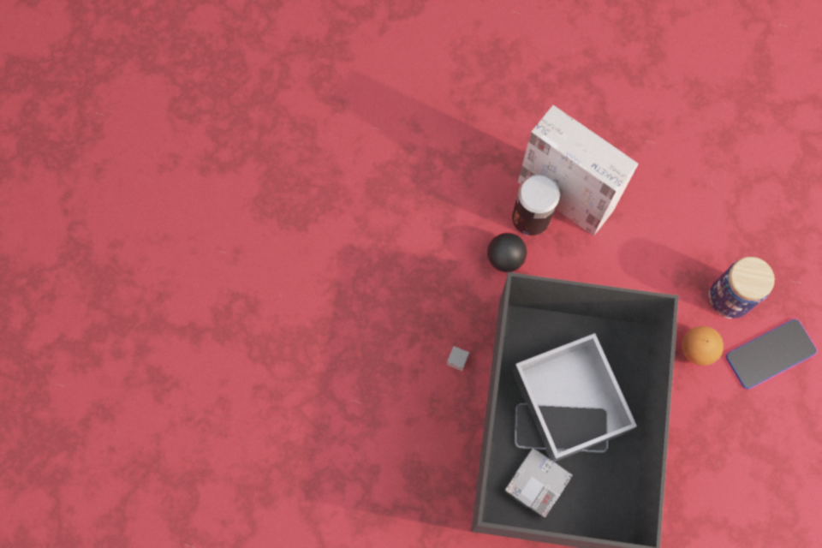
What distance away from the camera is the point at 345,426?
5.701 feet

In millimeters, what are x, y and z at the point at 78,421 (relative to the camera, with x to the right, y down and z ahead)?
(-538, 239, 1739)

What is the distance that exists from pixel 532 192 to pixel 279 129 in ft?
1.546

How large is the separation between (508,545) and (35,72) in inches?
45.66

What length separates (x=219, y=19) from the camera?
194.8 cm

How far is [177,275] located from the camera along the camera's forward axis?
1.810 meters

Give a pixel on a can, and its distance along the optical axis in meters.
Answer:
(535, 205), 1.717 meters

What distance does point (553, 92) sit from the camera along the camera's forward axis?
1908 mm

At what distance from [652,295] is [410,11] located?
707 mm

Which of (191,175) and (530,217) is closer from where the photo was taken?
(530,217)

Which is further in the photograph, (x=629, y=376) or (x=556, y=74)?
(x=556, y=74)

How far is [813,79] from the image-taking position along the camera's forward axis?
1.916 metres

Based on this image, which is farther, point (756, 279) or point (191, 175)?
point (191, 175)

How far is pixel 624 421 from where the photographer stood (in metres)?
1.710

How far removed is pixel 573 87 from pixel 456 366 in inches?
21.71

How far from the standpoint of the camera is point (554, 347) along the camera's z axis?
69.79 inches

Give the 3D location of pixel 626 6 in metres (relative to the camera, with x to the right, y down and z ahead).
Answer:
(0.392, -0.487, 1.957)

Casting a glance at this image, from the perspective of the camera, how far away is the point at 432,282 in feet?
5.930
